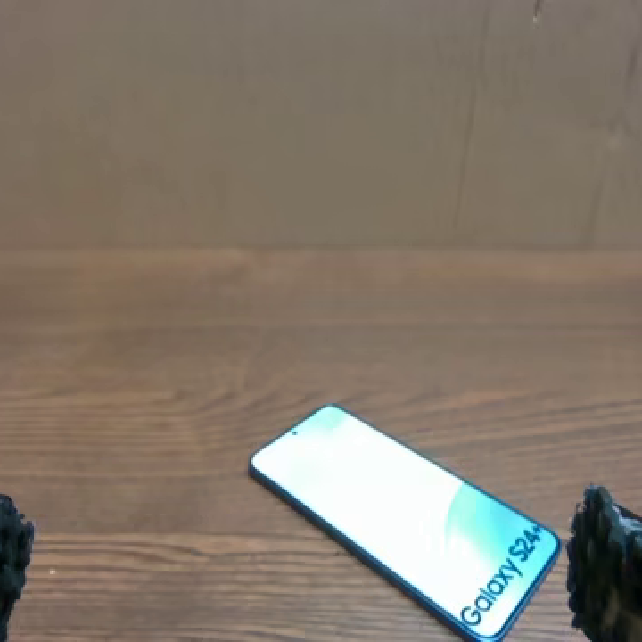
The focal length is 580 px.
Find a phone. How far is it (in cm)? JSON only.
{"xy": [466, 553], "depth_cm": 28.0}
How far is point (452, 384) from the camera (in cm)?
41.3
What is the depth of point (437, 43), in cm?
53.1
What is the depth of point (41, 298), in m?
0.527
